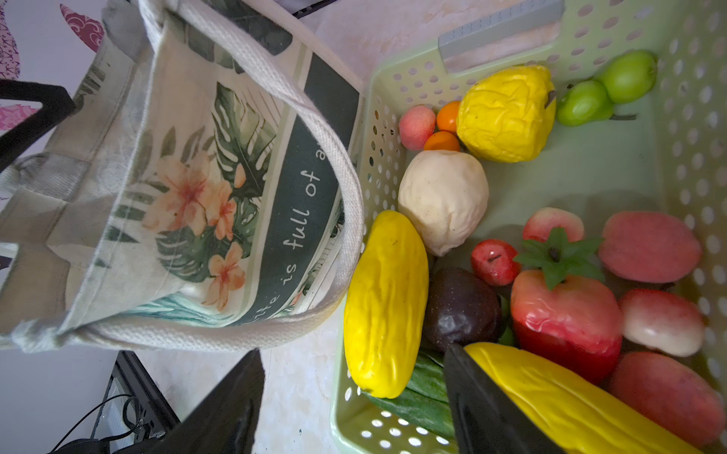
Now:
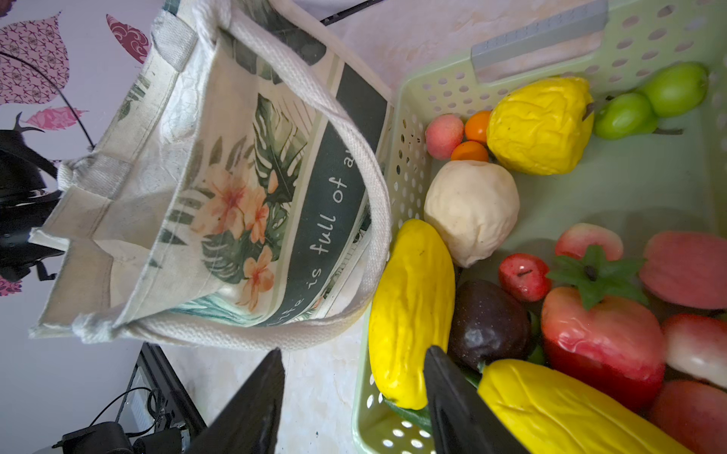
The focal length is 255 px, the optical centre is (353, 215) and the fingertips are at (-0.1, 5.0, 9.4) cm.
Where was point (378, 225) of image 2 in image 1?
[351, 218]
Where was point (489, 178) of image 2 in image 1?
[458, 166]
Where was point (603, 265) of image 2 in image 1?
[566, 246]
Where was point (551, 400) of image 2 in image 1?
[518, 378]
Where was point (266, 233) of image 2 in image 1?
[234, 229]
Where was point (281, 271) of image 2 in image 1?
[253, 267]
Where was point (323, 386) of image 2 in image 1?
[305, 383]
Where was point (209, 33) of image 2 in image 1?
[154, 15]
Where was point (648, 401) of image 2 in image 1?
[606, 373]
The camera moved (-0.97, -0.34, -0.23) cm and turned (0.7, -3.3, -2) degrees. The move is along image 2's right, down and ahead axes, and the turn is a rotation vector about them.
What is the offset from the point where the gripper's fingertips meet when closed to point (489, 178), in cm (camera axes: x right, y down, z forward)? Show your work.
Same point in image 1: (458, 166)
Lens distortion: small
Without the rotation = (458, 166) rotated by (-0.7, 3.3, 2) degrees = (477, 172)
Parallax in x = 477 - 489 = -12 px
Pixels from centre = 477 - 353 = 124 px
Depth = (focal length × move right - pixels from centre × move ahead) / parallax = (255 × (-0.97) - 124 × (-0.23)) / (-12) = (-247.35 - (-28.52)) / (-12) = -218.83 / (-12) = 18.2 cm
Right of the camera = (x - centre x) × depth / focal length = (489 - 353) × 18.2 / 255 = 9.7 cm
Down from the camera = (y - centre y) × depth / focal length = (178 - 215) × 18.2 / 255 = -2.6 cm
From the fingertips = (right, down, depth) - fingertips = (9.7, -2.6, 18.2) - (-0.1, 5.0, 9.4) = (9.8, -7.6, 8.8) cm
Between the fingers? no
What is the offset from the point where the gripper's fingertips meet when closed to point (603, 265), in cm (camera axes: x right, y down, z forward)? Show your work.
Same point in image 1: (566, 246)
Lens distortion: small
Without the rotation = (566, 246) rotated by (-0.7, 3.3, 2) degrees = (591, 259)
Parallax in x = 591 - 603 = -12 px
Pixels from centre = 591 - 353 = 238 px
Depth = (focal length × move right - pixels from centre × move ahead) / parallax = (255 × (-0.97) - 238 × (-0.23)) / (-12) = (-247.35 - (-54.74)) / (-12) = -192.61 / (-12) = 16.1 cm
Right of the camera ≈ 15.9 cm
Down from the camera ≈ 3.0 cm
From the fingertips = (right, down, depth) - fingertips = (15.9, 3.0, 16.1) - (-0.1, 5.0, 9.4) = (16.0, -2.0, 6.7) cm
Between the fingers? no
